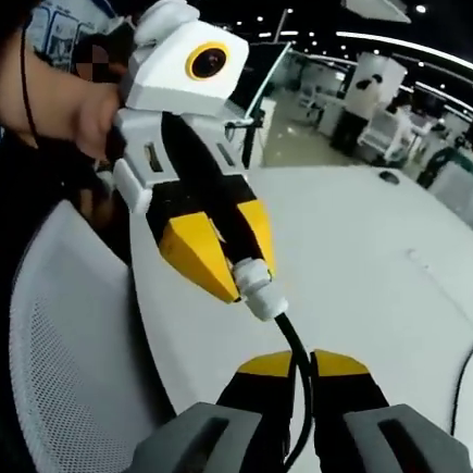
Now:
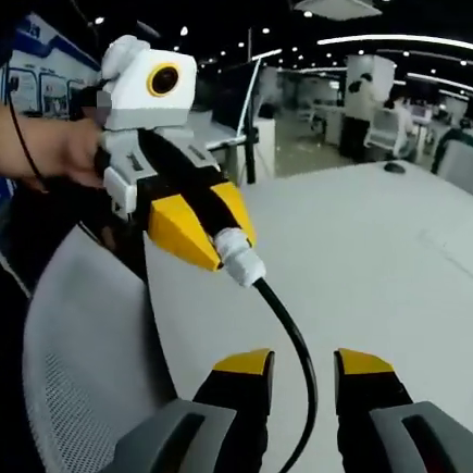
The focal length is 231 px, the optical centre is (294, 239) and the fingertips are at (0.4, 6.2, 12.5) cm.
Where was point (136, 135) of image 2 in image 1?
[160, 120]
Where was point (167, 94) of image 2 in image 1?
[207, 79]
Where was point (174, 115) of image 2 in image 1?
[208, 104]
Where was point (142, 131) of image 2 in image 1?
[168, 115]
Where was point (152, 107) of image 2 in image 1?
[186, 90]
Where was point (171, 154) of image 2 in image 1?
[197, 154]
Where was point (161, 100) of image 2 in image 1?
[198, 84]
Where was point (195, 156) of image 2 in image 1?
[223, 158]
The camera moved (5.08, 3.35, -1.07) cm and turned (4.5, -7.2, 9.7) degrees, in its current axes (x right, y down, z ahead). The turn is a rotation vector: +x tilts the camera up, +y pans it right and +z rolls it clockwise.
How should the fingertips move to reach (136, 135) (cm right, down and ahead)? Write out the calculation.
In image 1: (160, 120)
Lens distortion: too large to triangulate
Depth ~ 13.7 cm
Right of the camera ~ -12.6 cm
Down from the camera ~ -8.3 cm
Offset = (right, down, depth) - fingertips = (-12.6, -8.3, 13.7) - (0.4, 6.2, 12.5) = (-13.0, -14.5, 1.2) cm
Between the fingers? no
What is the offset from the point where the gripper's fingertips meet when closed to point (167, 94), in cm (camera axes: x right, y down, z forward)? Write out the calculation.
In image 1: (207, 79)
Lens distortion: too large to triangulate
Depth ~ 13.9 cm
Right of the camera ~ -10.3 cm
Down from the camera ~ -11.9 cm
Offset = (right, down, depth) - fingertips = (-10.3, -11.9, 13.9) - (0.4, 6.2, 12.5) = (-10.7, -18.1, 1.4) cm
Between the fingers? no
